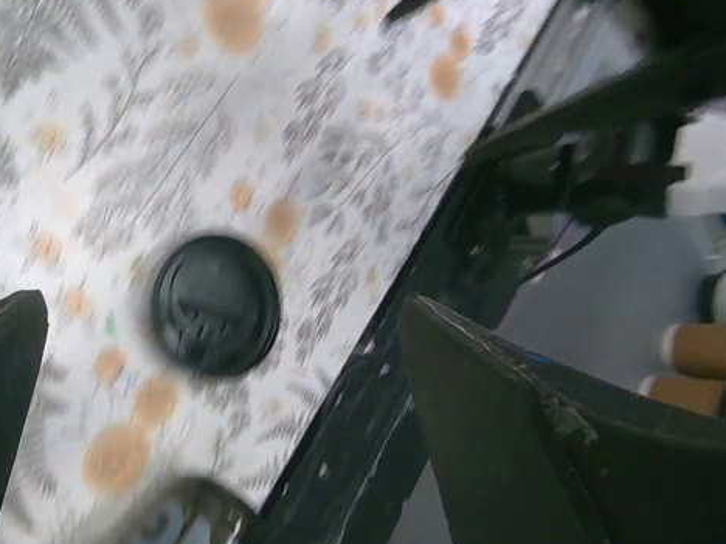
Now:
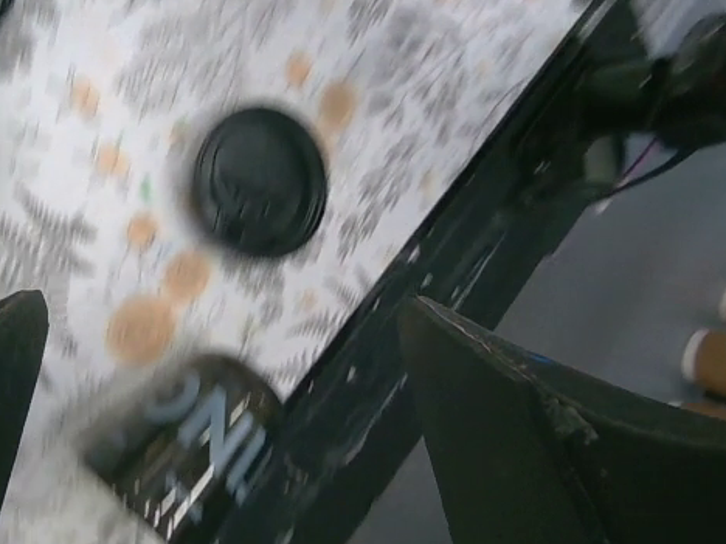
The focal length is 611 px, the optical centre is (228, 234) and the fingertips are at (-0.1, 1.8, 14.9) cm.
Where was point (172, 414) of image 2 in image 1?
out of view
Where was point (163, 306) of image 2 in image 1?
[136, 431]
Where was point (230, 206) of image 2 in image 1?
[190, 330]
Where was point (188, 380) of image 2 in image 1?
[171, 512]
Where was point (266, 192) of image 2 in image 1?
[223, 312]
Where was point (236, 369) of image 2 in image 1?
[212, 490]
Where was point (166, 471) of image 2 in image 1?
out of view
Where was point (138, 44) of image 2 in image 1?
[93, 193]
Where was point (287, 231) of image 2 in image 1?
[247, 345]
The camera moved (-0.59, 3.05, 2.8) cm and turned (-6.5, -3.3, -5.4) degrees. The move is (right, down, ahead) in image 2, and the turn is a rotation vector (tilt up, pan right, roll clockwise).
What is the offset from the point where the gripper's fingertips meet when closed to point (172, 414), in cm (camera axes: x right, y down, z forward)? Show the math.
Match in image 1: out of view, so can't triangulate
Estimated depth: about 30.2 cm
Right of the camera = (x - centre x) * depth / focal length = (172 - 228) * 30.2 / 611 = -2.8 cm
Down from the camera = (y - centre y) * depth / focal length = (414 - 234) * 30.2 / 611 = 8.9 cm
From the fingertips = (right, down, depth) - fingertips = (-2.8, 8.9, 30.2) - (-0.1, 1.8, 14.9) = (-2.7, 7.1, 15.3) cm
Would closing now pinch that exact spot? no
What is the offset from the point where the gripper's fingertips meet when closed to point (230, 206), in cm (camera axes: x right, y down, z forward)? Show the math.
Match in image 1: (190, 330)
Lens distortion: small
With the camera's turn undone = (190, 330) rotated by (6.5, 3.3, 5.4) degrees = (220, 258)
Parallax in y = 258 - 206 = 52 px
Pixels from centre = 258 - 234 = 24 px
Depth = (focal length * move down - pixels from centre * move ahead) / parallax = (611 * 3.05 - 24 * 2.8) / 52 = (1863.55 - 67.2) / 52 = 1796.35 / 52 = 34.5 cm
Right of the camera = (x - centre x) * depth / focal length = (230 - 228) * 34.5 / 611 = 0.1 cm
Down from the camera = (y - centre y) * depth / focal length = (206 - 234) * 34.5 / 611 = -1.6 cm
From the fingertips = (right, down, depth) - fingertips = (0.1, -1.6, 34.5) - (-0.1, 1.8, 14.9) = (0.2, -3.4, 19.6) cm
Would closing now pinch that exact spot? no
